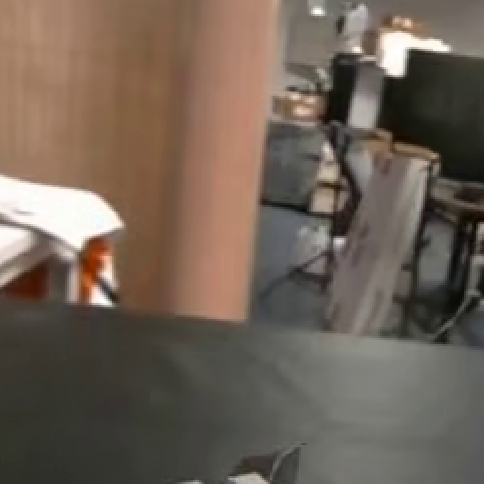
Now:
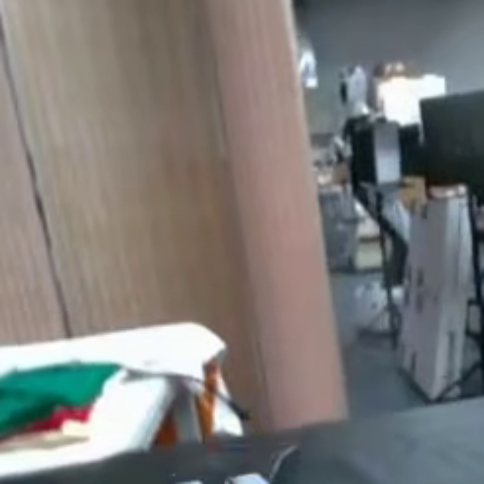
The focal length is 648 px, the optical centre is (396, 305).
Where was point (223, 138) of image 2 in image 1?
[191, 20]
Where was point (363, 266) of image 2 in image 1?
[315, 209]
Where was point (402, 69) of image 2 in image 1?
[410, 26]
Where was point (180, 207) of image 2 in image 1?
[125, 78]
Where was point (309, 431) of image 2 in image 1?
[148, 317]
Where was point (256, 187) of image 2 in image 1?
[211, 81]
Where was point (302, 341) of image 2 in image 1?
[216, 252]
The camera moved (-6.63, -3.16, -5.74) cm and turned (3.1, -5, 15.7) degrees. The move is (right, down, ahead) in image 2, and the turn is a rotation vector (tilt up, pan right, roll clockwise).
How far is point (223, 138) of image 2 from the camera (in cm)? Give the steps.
In image 1: (191, 20)
Lens distortion: small
Corrected for the turn = (191, 20) rotated by (-3.1, 5, -15.7) degrees = (193, 123)
Parallax in x = 193 - 223 = -30 px
Pixels from centre = 193 - 396 = -203 px
Depth = (focal length * move right - pixels from centre * move ahead) / parallax = (648 * (-6.63) - (-203) * (-5.74)) / (-30) = (-4296.24 - 1165.22) / (-30) = -5461.46 / (-30) = 182.0 cm
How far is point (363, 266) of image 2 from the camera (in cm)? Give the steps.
In image 1: (315, 209)
Lens distortion: small
Corrected for the turn = (315, 209) rotated by (-3.1, 5, -15.7) degrees = (354, 262)
Parallax in x = 354 - 363 = -9 px, too small to triangulate
Depth by eye ~ 576.8 cm
